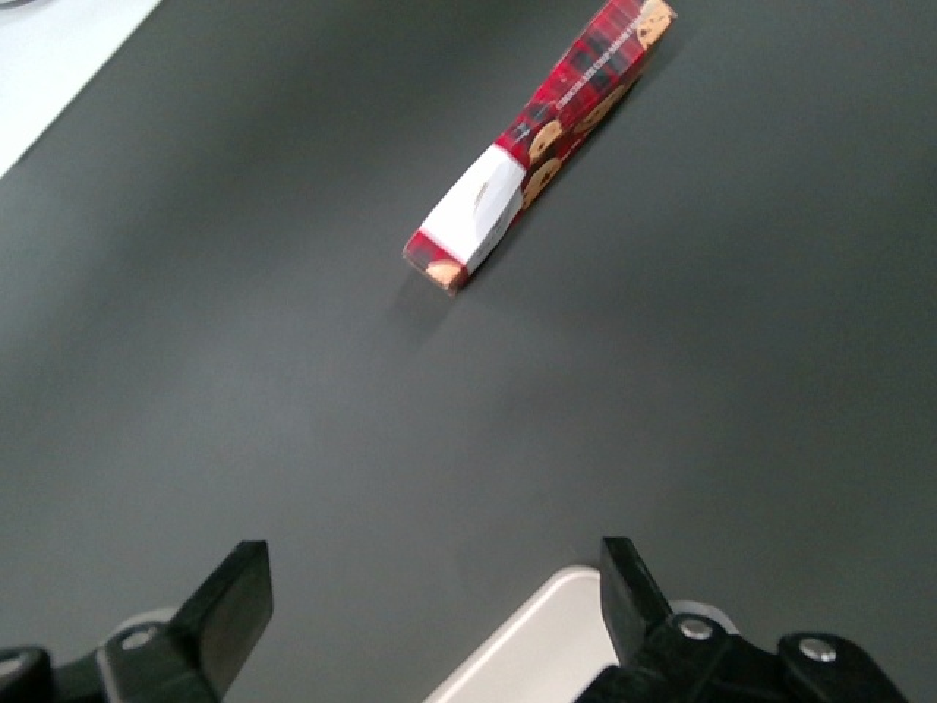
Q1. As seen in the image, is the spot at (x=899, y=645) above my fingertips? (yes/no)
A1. No.

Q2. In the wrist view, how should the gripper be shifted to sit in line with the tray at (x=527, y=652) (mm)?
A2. 64 millimetres right, then 271 millimetres down.

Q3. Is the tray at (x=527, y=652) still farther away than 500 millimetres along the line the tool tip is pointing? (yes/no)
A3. No.

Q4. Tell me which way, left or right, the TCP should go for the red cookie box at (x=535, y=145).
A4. Right.

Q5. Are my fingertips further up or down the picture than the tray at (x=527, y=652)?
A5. Up.

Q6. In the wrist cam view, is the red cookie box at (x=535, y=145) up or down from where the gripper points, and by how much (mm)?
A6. 160 millimetres up.

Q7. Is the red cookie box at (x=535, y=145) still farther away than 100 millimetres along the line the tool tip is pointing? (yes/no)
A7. Yes.

